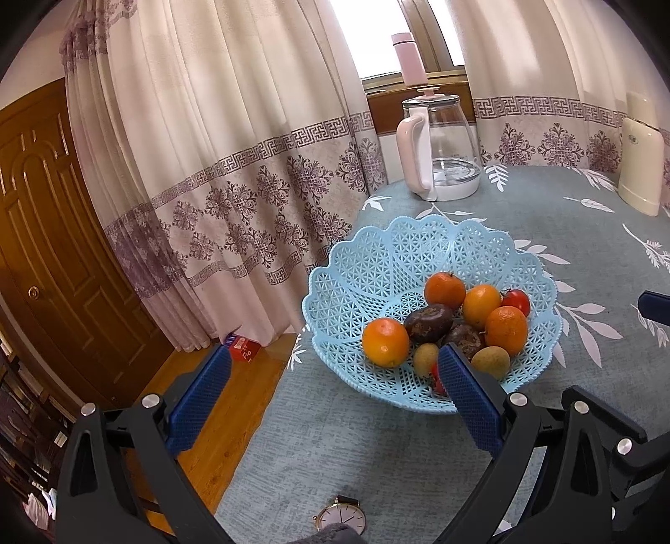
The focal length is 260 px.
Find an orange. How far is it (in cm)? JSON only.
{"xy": [385, 340], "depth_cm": 18.5}
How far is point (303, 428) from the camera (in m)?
0.176
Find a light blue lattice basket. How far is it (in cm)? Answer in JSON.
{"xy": [377, 273], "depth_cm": 27.1}
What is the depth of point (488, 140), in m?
0.467
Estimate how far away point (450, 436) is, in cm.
13.9
